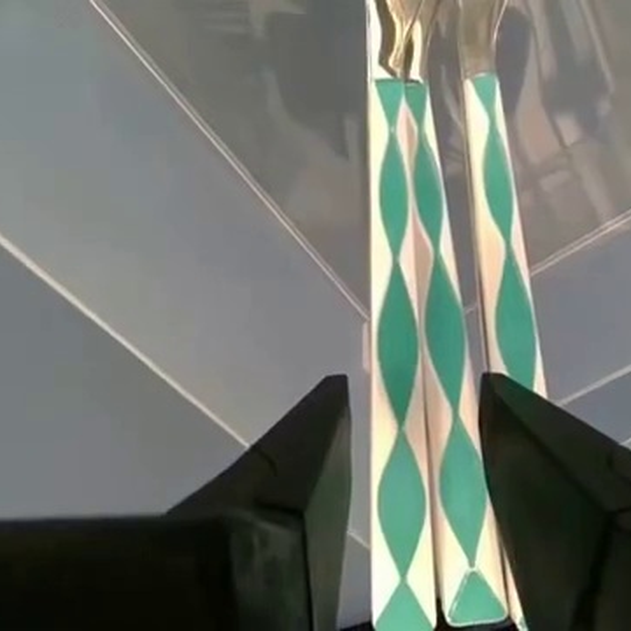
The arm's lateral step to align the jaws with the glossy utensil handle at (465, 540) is 1.2 cm right.
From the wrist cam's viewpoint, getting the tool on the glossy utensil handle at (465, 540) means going down.
